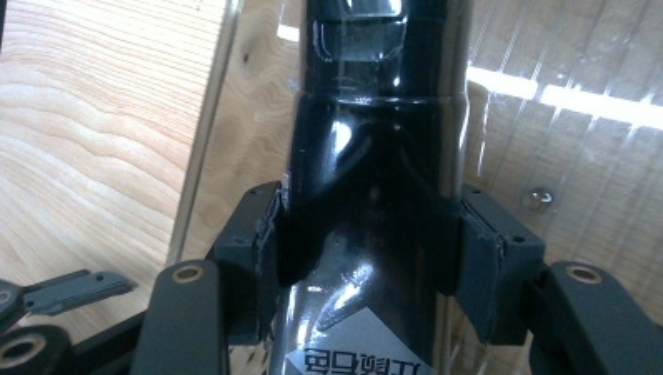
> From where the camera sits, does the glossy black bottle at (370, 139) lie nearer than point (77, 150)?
Yes.
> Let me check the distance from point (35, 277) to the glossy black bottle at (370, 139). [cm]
It's about 29.2 cm.
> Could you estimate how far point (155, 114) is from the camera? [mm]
193 mm.
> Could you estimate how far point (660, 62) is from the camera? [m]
I'd estimate 0.104 m.
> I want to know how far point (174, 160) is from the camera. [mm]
It's about 189 mm away.
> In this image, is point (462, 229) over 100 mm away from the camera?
No.
